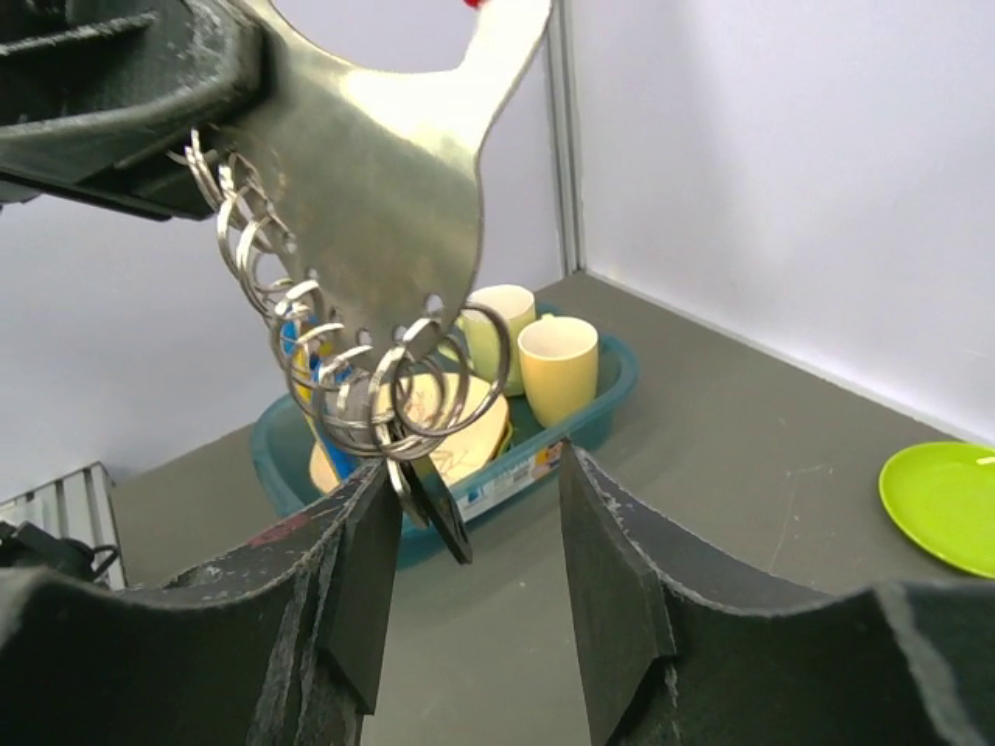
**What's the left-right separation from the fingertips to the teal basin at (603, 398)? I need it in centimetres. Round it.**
Right: 10 centimetres

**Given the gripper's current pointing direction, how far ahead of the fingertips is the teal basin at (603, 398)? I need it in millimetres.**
Approx. 267 millimetres

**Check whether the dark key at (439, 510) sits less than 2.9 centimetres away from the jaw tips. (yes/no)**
Yes

